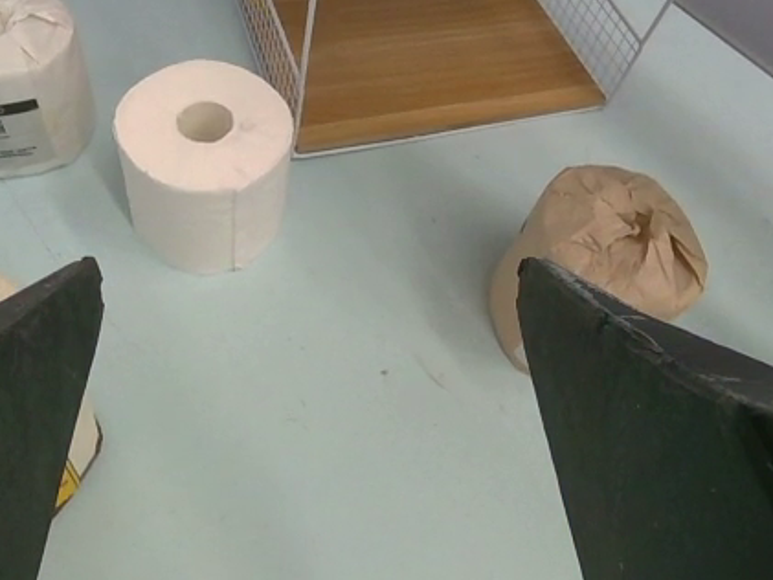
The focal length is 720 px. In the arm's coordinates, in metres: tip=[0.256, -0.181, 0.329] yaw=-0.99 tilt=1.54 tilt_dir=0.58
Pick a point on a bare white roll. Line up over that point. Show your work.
Bare white roll: at (201, 129)
Spot straight below the gripper: (251, 568)
Gap right in the picture ≈ -0.049 m
Gap up in the picture ≈ 0.246 m
Picture right, in the arm's axes = (cos(yaw), sin(yaw)) = (cos(-0.99), sin(-0.99)) = (0.549, -0.836)
Picture up, in the arm's axes = (-sin(yaw), cos(yaw)) = (0.836, 0.549)
Move = gap right * picture right + gap up * picture up = -0.049 * (0.549, -0.836) + 0.246 * (0.836, 0.549) = (0.179, 0.176) m
New position = tip + move = (0.256, -0.181) + (0.179, 0.176) = (0.435, -0.005) m
Distance to move = sqrt(0.179^2 + 0.176^2) = 0.251 m
Lined up before the move (within 0.02 m)? 0.251 >= 0.02, so no
